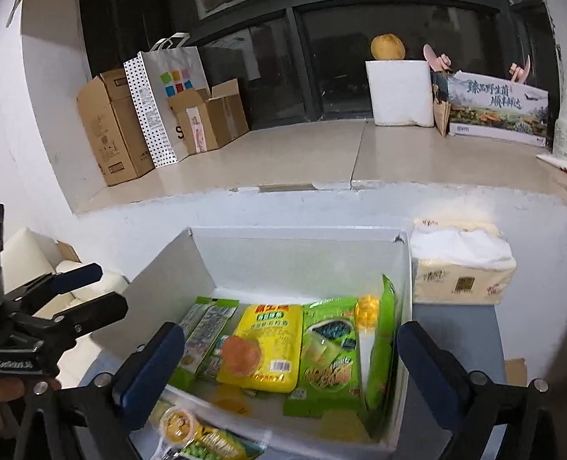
In this image, the depth of the point at (x=334, y=434) is roughly 17 cm.
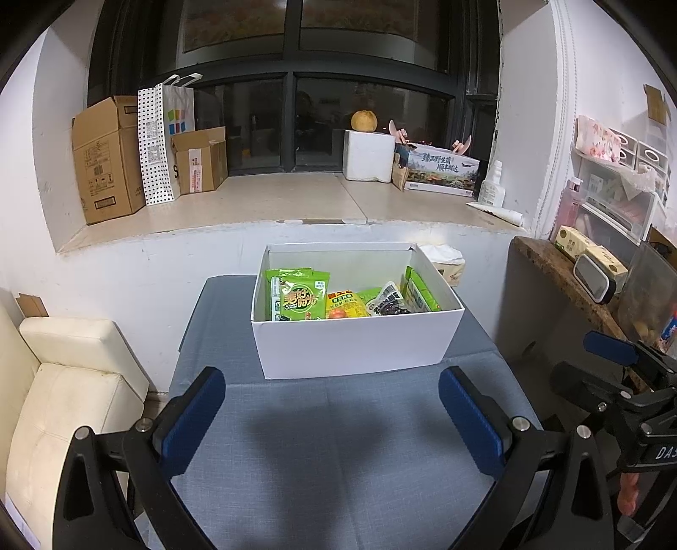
In this image, the depth of the point at (x=524, y=340) is roughly 100 cm.
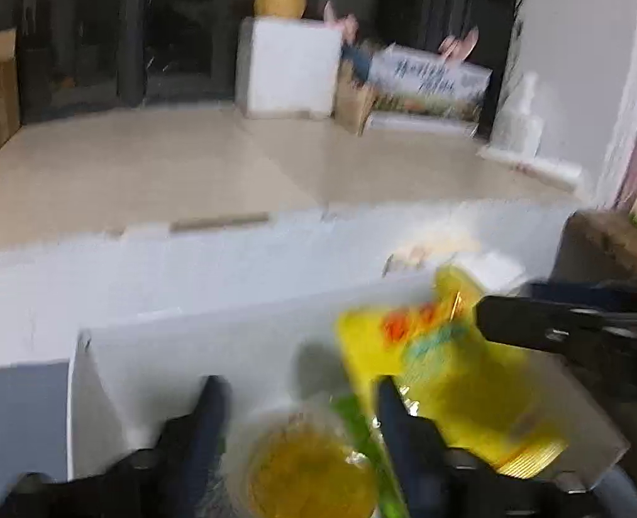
In this image, the depth of the point at (x=525, y=216) is roughly 50 cm.
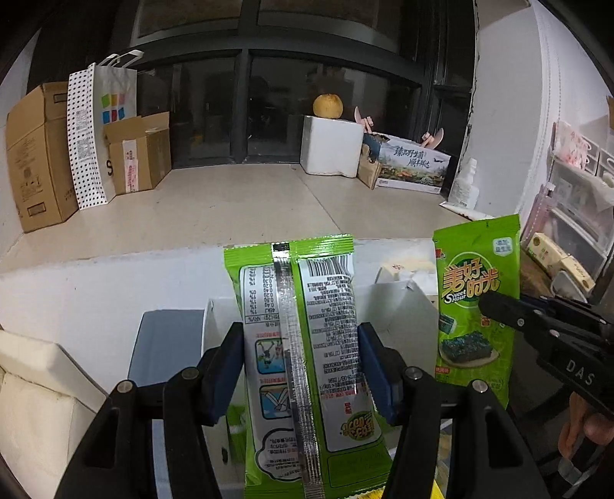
In this image, the depth of the point at (x=223, y=282) is roughly 37 cm.
